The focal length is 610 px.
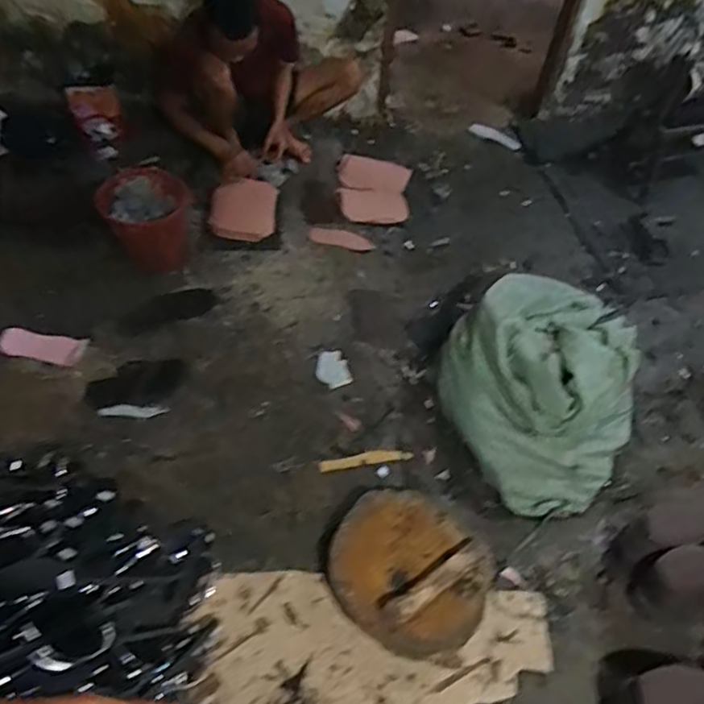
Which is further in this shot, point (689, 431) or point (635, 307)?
point (635, 307)

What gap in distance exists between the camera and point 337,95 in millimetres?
2240

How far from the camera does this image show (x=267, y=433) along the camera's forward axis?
159.7cm

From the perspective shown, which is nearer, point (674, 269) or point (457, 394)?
point (457, 394)

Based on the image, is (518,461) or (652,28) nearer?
(518,461)

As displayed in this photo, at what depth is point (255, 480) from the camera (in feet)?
4.965

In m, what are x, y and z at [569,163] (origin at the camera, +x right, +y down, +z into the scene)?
(0.853, -0.739, 2.408)

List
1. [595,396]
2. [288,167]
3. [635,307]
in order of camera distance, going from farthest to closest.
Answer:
[288,167], [635,307], [595,396]

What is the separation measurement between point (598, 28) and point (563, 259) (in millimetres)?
1004

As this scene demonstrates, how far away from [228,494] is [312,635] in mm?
380

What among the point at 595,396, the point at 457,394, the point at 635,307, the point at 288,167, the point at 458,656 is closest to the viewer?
the point at 458,656

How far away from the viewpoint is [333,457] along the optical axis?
61.80 inches

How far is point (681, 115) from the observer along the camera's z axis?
2.224 m

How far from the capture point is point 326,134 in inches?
97.58

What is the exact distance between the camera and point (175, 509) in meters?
1.432

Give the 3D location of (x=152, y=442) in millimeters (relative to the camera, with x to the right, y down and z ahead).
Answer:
(-505, 230, 1552)

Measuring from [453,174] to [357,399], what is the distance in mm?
1221

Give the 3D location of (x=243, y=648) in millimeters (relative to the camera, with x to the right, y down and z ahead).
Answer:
(-224, 613, 1264)

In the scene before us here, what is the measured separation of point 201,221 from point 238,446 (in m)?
0.851

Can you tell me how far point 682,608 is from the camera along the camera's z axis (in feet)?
4.394

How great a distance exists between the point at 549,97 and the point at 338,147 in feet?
3.229

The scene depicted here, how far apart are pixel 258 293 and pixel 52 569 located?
1062 millimetres

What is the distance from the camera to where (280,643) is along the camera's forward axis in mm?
1284
